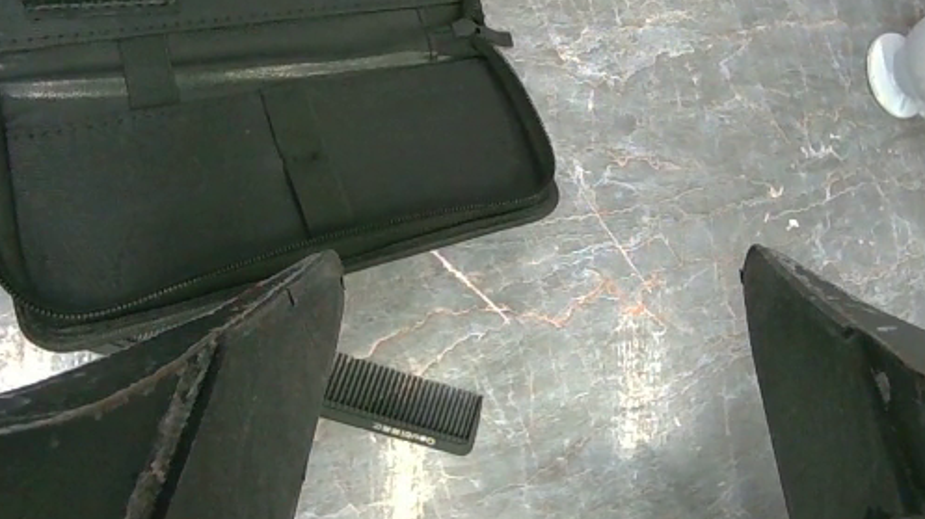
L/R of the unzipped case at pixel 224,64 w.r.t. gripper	left
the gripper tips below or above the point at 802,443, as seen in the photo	above
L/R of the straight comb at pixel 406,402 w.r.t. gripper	left
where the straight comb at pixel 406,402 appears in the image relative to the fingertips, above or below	below
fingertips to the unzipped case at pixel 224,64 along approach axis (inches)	6
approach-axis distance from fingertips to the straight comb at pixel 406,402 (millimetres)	53
